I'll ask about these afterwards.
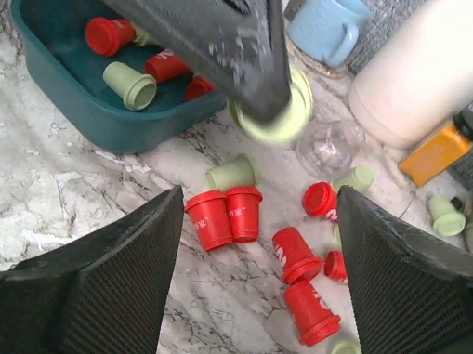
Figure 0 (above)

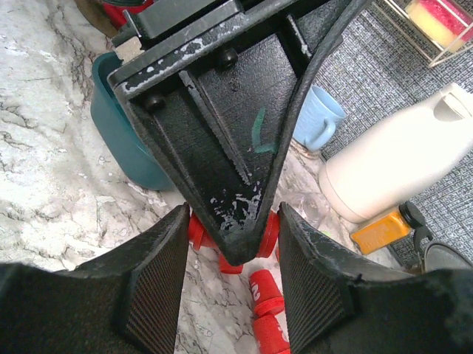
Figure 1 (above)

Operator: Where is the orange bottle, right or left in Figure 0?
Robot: right
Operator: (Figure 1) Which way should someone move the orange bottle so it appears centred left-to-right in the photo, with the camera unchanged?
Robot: left
